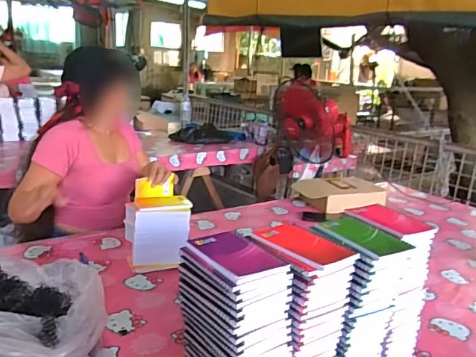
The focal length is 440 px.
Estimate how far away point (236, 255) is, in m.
0.572
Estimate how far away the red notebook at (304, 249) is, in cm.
61.3
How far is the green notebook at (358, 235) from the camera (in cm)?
66.6
